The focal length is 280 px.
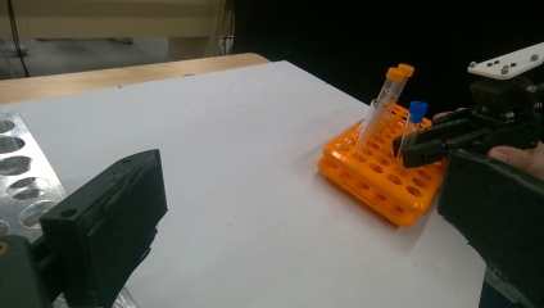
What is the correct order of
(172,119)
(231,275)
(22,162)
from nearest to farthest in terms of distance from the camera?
1. (22,162)
2. (231,275)
3. (172,119)

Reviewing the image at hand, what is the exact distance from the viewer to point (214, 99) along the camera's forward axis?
446 mm

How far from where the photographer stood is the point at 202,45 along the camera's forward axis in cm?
189.8

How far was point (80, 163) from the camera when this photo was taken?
278 millimetres

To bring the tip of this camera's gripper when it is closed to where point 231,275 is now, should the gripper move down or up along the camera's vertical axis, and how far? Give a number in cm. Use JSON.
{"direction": "down", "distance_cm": 9.7}

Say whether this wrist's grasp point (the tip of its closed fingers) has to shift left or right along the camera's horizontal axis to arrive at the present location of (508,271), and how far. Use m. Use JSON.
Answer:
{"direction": "right", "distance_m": 0.050}

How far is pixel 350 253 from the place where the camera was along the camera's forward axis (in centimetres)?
27.2

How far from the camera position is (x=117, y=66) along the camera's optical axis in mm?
1863

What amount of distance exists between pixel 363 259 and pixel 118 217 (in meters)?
0.255

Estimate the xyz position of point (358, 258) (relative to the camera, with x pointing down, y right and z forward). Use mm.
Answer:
(101, 84, 270)

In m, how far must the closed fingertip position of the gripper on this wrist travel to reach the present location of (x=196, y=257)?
0.162

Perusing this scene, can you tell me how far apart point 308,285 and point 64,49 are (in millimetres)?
2348

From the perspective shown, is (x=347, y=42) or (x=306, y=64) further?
(x=306, y=64)

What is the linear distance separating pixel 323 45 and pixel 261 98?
93.5 centimetres

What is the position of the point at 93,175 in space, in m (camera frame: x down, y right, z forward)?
(0.021, -0.175, 0.270)

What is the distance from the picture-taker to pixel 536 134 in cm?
26.9

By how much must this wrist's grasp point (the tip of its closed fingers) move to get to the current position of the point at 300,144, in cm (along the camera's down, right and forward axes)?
(-1.6, 3.2, 29.1)

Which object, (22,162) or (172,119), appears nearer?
(22,162)

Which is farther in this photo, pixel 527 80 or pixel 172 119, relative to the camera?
pixel 172 119

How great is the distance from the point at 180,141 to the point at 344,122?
0.284m

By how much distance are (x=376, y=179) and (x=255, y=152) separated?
0.498ft

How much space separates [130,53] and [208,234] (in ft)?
7.320

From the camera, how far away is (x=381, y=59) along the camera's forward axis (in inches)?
43.54

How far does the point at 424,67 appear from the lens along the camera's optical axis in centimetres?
100.3

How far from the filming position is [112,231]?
0.212 ft

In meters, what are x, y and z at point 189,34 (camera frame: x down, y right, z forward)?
(-0.739, -0.508, 1.708)

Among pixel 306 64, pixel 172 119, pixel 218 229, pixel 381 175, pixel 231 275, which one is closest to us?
pixel 231 275
